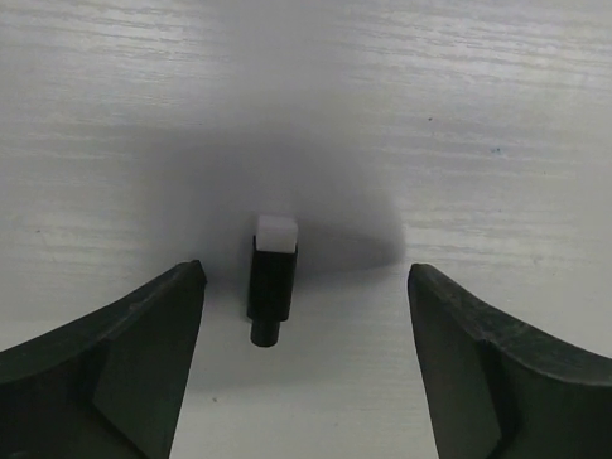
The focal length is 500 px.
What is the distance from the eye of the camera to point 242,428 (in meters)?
0.175

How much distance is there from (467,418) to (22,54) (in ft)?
0.433

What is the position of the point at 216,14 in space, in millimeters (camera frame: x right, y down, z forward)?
(-23, -55, 125)

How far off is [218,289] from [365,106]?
2.77 inches

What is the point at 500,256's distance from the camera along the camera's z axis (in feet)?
0.520

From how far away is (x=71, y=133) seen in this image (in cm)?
13.3

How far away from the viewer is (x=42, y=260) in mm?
146

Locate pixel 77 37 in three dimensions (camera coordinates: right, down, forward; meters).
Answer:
(-0.057, -0.048, 0.124)

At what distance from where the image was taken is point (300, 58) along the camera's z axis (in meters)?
0.130

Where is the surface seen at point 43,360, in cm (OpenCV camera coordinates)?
(-4.2, 2.1, 8.0)

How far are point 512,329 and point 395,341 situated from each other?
80mm

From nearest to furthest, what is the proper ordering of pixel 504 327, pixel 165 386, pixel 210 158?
pixel 504 327 → pixel 165 386 → pixel 210 158

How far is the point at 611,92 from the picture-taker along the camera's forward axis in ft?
0.462

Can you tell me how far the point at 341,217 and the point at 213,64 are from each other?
5.6 centimetres

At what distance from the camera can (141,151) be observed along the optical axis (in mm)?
136

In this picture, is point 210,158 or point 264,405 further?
point 264,405

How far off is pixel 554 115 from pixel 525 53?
0.021m

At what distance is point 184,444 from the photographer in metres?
0.176

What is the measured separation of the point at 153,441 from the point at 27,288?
0.070 meters

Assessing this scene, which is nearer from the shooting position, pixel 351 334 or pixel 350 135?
pixel 350 135

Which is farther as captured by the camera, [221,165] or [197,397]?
[197,397]

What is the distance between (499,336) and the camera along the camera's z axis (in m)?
0.087

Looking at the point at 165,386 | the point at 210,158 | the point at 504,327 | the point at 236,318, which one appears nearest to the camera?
the point at 504,327
